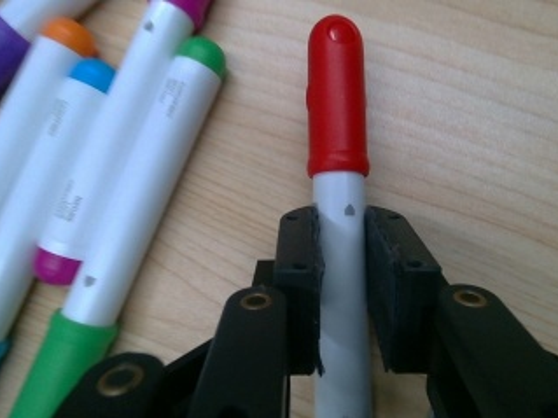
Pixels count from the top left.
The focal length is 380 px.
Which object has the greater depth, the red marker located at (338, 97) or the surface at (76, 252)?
the surface at (76, 252)

